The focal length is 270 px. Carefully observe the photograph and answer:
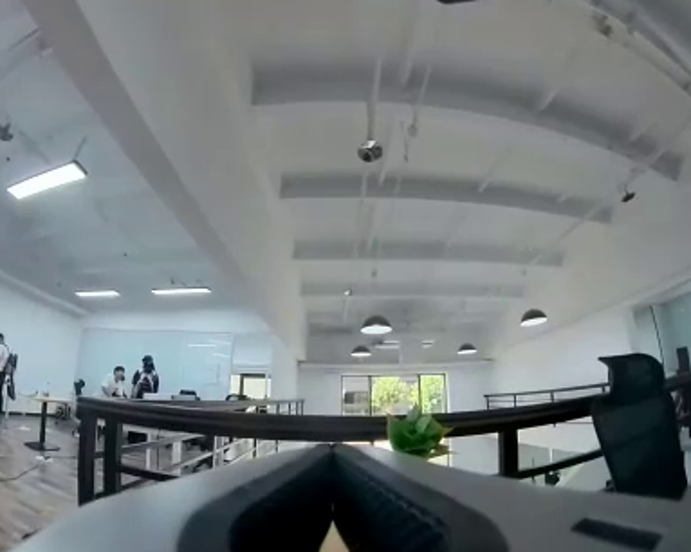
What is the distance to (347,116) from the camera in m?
2.639

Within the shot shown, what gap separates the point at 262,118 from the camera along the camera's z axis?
2.416 metres

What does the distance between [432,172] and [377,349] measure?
14.402 ft

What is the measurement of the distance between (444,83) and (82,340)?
7823mm

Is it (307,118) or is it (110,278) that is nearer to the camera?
(307,118)

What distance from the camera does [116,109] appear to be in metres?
0.842

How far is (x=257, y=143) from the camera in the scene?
264.7 centimetres

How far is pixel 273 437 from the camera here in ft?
2.513

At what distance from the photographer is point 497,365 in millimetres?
6499

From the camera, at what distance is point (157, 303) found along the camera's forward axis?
203.16 inches

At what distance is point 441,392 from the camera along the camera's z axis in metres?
6.336

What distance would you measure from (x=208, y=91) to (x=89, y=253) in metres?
5.283

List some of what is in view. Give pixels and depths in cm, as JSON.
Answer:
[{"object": "black railing", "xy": [199, 426], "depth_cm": 73.7}, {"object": "green plant", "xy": [417, 430], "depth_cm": 49.9}]

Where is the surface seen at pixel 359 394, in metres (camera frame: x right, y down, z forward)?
(0.380, 2.868, 6.243)

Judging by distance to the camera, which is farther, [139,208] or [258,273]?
[139,208]

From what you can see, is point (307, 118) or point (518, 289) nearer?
point (307, 118)

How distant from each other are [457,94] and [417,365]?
574.3 centimetres

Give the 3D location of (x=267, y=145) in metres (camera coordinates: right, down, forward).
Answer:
(-0.856, -1.506, 2.917)
